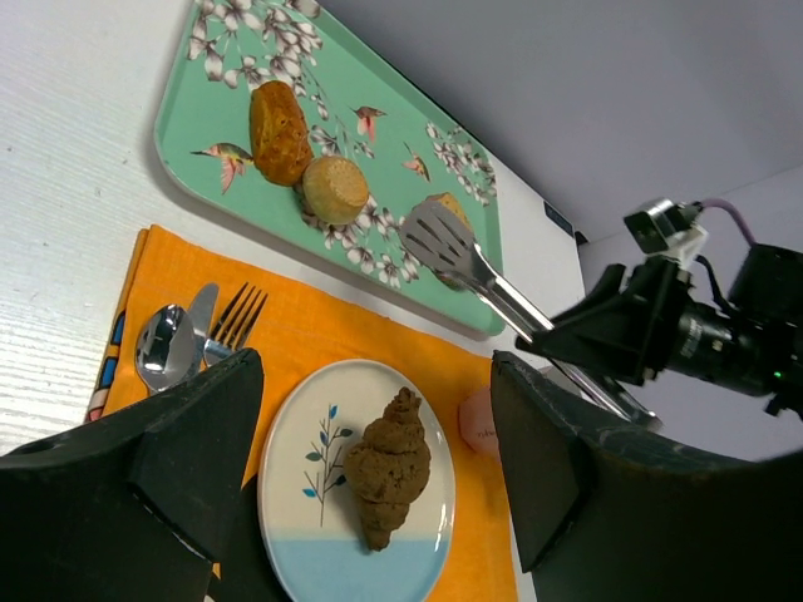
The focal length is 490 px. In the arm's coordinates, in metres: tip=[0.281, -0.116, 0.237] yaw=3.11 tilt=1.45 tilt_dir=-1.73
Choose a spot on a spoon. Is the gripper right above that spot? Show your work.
Spoon: at (166, 345)
Going straight down, the gripper lands at: (109, 459)
Offset right in the image ≈ 0.010 m
Offset up in the image ≈ 0.071 m
Image right, in the arm's axes = (cos(yaw), sin(yaw)) = (cos(3.11), sin(3.11)) = (-1.000, 0.032)
Image up, in the arm's axes = (-sin(yaw), cos(yaw)) = (-0.032, -1.000)
Move = offset right × image right + offset up × image up = 0.010 × (-1.000, 0.032) + 0.071 × (-0.032, -1.000) = (-0.012, -0.071) m
Goal = tip + move = (0.281, -0.116) + (-0.012, -0.071) = (0.269, -0.187) m
Length of the move = √((-0.012)² + (-0.071)²) = 0.072 m
Lined up (within 0.02 m)? 0.072 ≥ 0.02, so no
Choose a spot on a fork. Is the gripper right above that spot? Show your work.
Fork: at (232, 329)
Going straight down, the gripper lands at: (109, 459)
Offset right in the image ≈ 0.055 m
Offset up in the image ≈ 0.101 m
Image right, in the arm's axes = (cos(yaw), sin(yaw)) = (cos(3.11), sin(3.11)) = (-1.000, 0.032)
Image up, in the arm's axes = (-sin(yaw), cos(yaw)) = (-0.032, -1.000)
Move = offset right × image right + offset up × image up = 0.055 × (-1.000, 0.032) + 0.101 × (-0.032, -1.000) = (-0.058, -0.099) m
Goal = tip + move = (0.281, -0.116) + (-0.058, -0.099) = (0.223, -0.215) m
Length of the move = √((-0.058)² + (-0.099)²) = 0.115 m
Lined up (within 0.02 m)? 0.115 ≥ 0.02, so no
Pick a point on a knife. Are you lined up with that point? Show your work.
Knife: at (202, 307)
Going straight down, the gripper lands at: (109, 459)
Offset right in the image ≈ 0.032 m
Offset up in the image ≈ 0.110 m
Image right, in the arm's axes = (cos(yaw), sin(yaw)) = (cos(3.11), sin(3.11)) = (-1.000, 0.032)
Image up, in the arm's axes = (-sin(yaw), cos(yaw)) = (-0.032, -1.000)
Move = offset right × image right + offset up × image up = 0.032 × (-1.000, 0.032) + 0.110 × (-0.032, -1.000) = (-0.036, -0.109) m
Goal = tip + move = (0.281, -0.116) + (-0.036, -0.109) = (0.245, -0.225) m
Length of the move = √((-0.036)² + (-0.109)²) = 0.115 m
Lined up (within 0.02 m)? 0.115 ≥ 0.02, so no
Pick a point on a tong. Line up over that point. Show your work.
Tong: at (433, 235)
Going straight down, the gripper lands at: (109, 459)
Offset right in the image ≈ 0.149 m
Offset up in the image ≈ 0.178 m
Image right, in the arm's axes = (cos(yaw), sin(yaw)) = (cos(3.11), sin(3.11)) = (-1.000, 0.032)
Image up, in the arm's axes = (-sin(yaw), cos(yaw)) = (-0.032, -1.000)
Move = offset right × image right + offset up × image up = 0.149 × (-1.000, 0.032) + 0.178 × (-0.032, -1.000) = (-0.155, -0.173) m
Goal = tip + move = (0.281, -0.116) + (-0.155, -0.173) = (0.126, -0.289) m
Length of the move = √((-0.155)² + (-0.173)²) = 0.232 m
Lined up already (within 0.02 m)? 0.232 ≥ 0.02, so no
